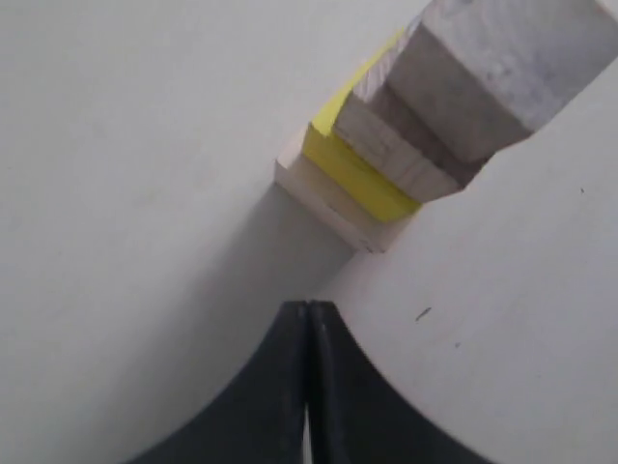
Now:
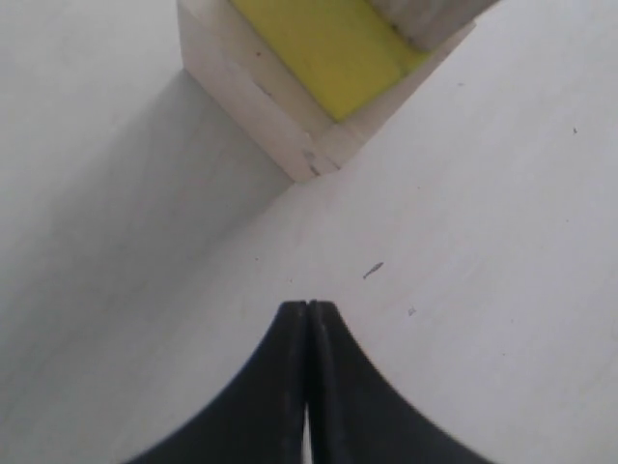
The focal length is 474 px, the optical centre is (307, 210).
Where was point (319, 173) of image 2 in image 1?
[372, 251]
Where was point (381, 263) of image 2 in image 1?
[429, 308]
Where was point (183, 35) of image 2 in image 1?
[277, 171]
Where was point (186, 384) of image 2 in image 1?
hidden
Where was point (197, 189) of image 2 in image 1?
[289, 263]
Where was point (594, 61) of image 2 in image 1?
[591, 134]
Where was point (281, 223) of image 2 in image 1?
[350, 283]
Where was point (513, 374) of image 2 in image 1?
[548, 392]
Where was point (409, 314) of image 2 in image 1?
[455, 347]
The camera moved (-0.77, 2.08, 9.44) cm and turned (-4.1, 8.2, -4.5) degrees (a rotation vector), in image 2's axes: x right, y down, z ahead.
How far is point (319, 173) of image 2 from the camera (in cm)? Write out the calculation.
Match in image 1: (372, 251)
Lens distortion: small
Corrected for the turn = (372, 251) rotated by (4.1, -8.2, 4.5) degrees = (302, 219)
Disparity in y = 219 − 173 = 46 px
Pixels from centre = 219 − 210 = 9 px
Depth = (focal length × move down − pixels from centre × move ahead) ÷ disparity = (474 × 2.08 − 9 × 9.44) ÷ 46 = (985.92 − 84.96) ÷ 46 = 900.96 ÷ 46 = 19.6 cm
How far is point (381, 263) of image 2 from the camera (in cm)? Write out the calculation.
Match in image 1: (429, 308)
Lens distortion: small
Corrected for the turn = (429, 308) rotated by (4.1, -8.2, 4.5) degrees = (351, 277)
Disparity in x = 351 − 381 = -30 px
Pixels from centre = 351 − 307 = 44 px
Depth = (focal length × move right − pixels from centre × move ahead) ÷ disparity = (474 × (-0.77) − 44 × 9.44) ÷ (-30) = (-364.98 − 415.36) ÷ (-30) = -780.34 ÷ (-30) = 26.0 cm
